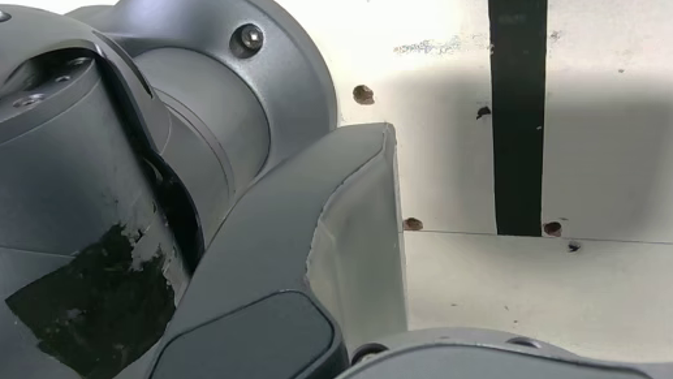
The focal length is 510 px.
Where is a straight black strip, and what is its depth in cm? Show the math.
Location: (518, 44)
Edges: (490, 49), (546, 49)
Size in pixels = 546 - 490 = 56 px
Actual size: about 2.0 cm
Depth = focal length * actual size / size in pixels = 510 * 2.0 / 56 = 18.2 cm
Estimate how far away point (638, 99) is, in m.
0.187
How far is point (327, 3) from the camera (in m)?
0.192
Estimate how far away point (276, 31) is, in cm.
19.2
